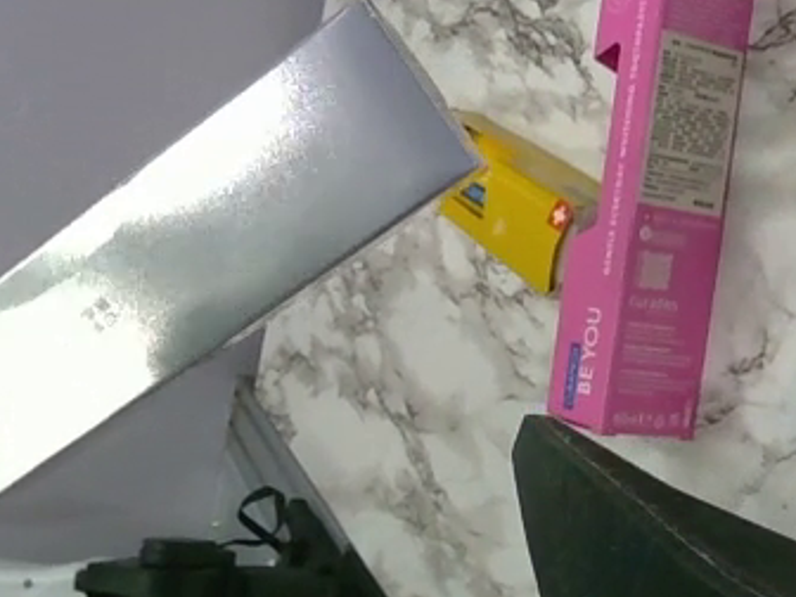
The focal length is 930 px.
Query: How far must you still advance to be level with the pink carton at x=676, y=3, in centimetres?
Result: 17.9
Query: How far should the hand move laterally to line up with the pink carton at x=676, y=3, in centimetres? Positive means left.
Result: -13.0
